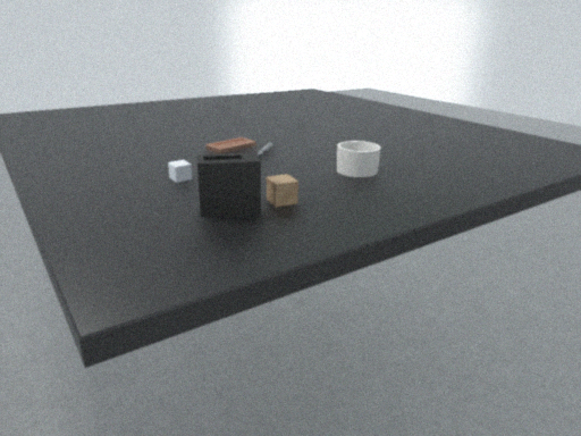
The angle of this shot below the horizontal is 23°.
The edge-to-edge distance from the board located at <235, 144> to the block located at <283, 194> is 23.6 cm.
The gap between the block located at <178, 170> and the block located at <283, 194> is 13.5 cm.
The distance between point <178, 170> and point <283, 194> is 17.4 cm.
